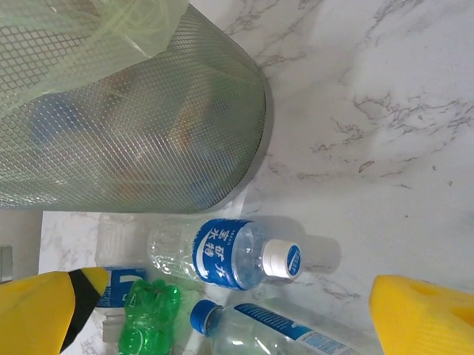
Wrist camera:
(1) How far does the TCP still need to travel forward to reach the level of the bottle seen at (228, 253)?
A) 0.139 metres
B) 0.303 metres
Solution: A)
(2) Is the gripper going to be short of the blue label seen at (214, 242) even after moving 0.35 metres in the direction it points?
A) No
B) Yes
Solution: A)
(3) Determine the left-right offset of the blue label seen at (214, 242) from the fingertips.
Solution: Left 0.007 metres
(4) how much left or right till im lined up with the bottle seen at (228, 253)
Solution: Right 0.005 metres
